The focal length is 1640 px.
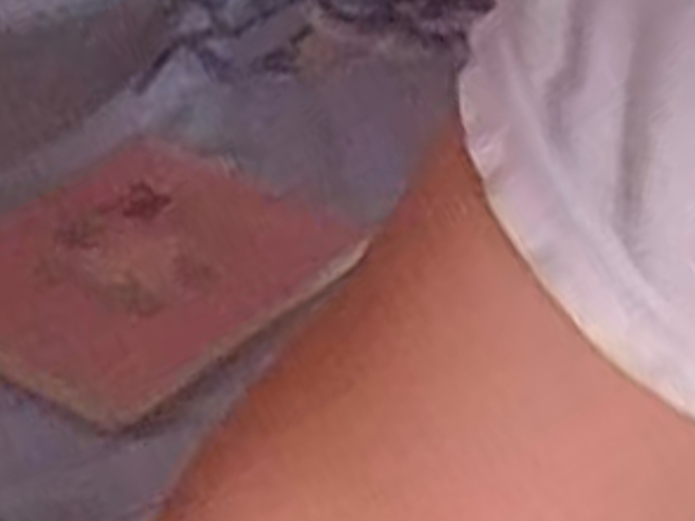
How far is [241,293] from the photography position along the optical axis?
940 millimetres

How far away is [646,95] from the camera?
10.32 inches

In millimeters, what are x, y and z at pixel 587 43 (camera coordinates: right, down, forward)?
(38, -35, 272)

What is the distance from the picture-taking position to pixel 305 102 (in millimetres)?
1145

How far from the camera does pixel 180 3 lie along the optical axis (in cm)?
122.2

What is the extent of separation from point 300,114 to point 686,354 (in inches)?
34.10

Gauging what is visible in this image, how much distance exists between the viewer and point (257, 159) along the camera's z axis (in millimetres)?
1074

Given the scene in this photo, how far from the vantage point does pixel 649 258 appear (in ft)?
0.876

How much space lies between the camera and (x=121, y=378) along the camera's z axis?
0.851 meters

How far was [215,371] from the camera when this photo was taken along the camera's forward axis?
87.0 centimetres

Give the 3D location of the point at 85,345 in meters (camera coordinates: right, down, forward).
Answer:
(-0.141, 0.046, 0.874)

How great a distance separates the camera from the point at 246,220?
1006 mm

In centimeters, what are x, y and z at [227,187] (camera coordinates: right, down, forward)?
(-7.6, -4.6, 103.4)

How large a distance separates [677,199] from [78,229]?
712mm
